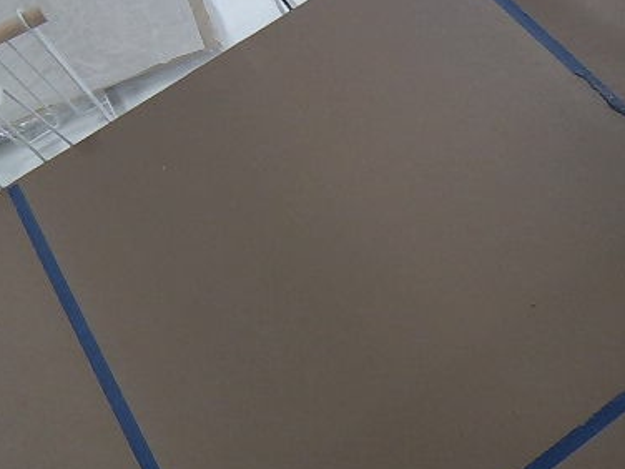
**Question:** how about pixel <167, 57>, is it farther than 70 inches from the camera
Format: JSON
**Answer:** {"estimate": false}

**Question:** closer one? pixel <275, 468> / pixel <418, 37>
Format: JSON
**Answer:** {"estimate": "pixel <275, 468>"}

**Question:** Camera-to-pixel <491, 346> range, in inches? Format: JSON
**Answer:** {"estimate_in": 19.3}

**Question:** Pixel <5, 120> or pixel <265, 333>, which one's closer? Format: JSON
**Answer:** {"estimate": "pixel <265, 333>"}

